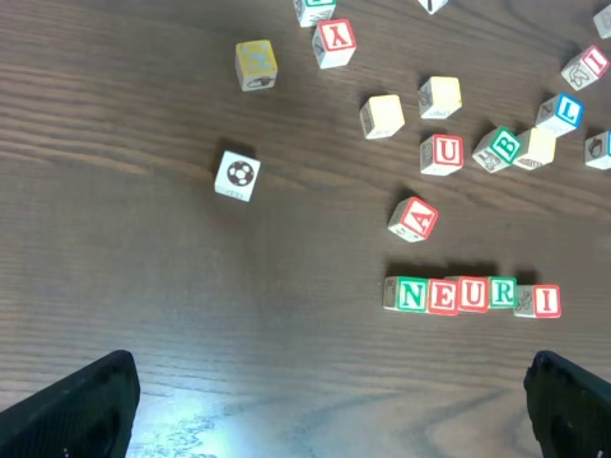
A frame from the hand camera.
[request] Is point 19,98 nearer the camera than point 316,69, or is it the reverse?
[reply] Point 19,98.
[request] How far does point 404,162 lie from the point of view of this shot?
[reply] 40.3 centimeters.
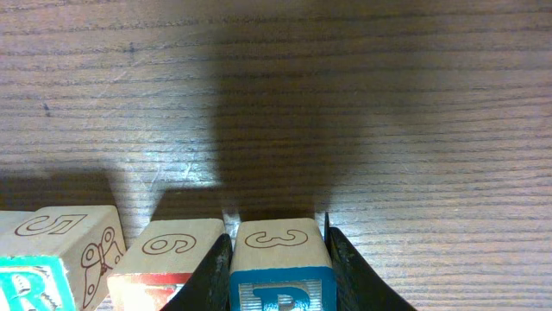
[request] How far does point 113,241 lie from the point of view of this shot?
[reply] 10.5 centimeters.
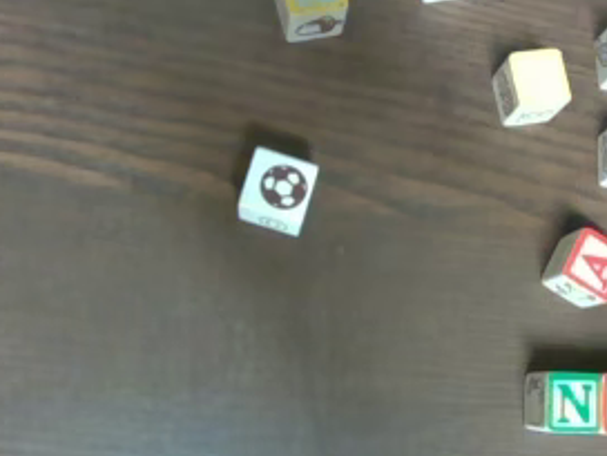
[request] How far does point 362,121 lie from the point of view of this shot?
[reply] 38.8 centimeters.
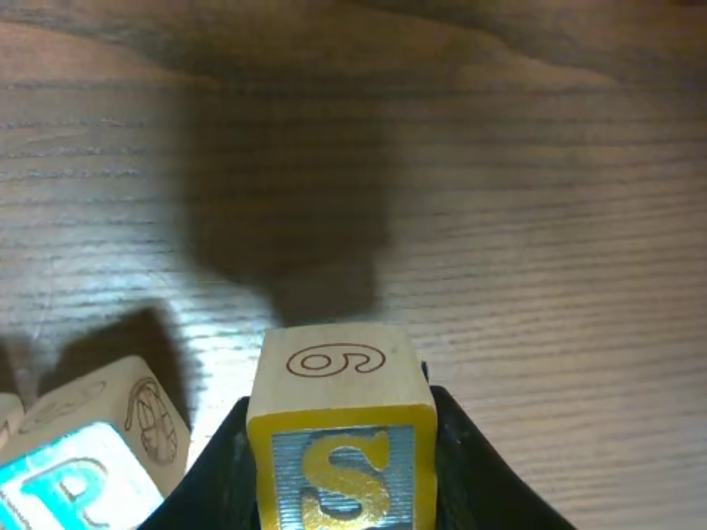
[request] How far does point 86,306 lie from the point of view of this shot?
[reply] 11.4 centimeters.
